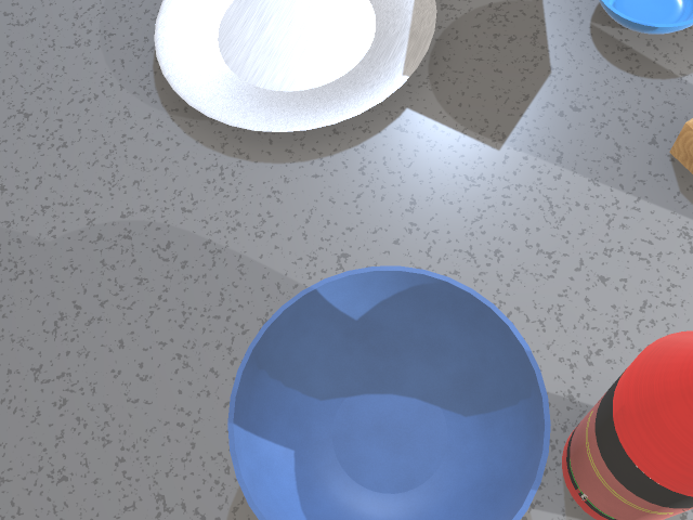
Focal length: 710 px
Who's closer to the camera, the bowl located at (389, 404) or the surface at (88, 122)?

The bowl located at (389, 404).

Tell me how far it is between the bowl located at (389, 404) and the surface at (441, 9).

About 32.9 cm.

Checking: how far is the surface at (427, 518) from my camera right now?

About 39.8 cm.

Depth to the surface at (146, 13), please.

About 60.6 cm.

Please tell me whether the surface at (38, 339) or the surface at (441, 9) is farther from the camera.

The surface at (441, 9).

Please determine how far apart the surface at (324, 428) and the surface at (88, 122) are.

About 30.9 cm.

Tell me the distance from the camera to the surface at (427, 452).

About 42.1 cm.

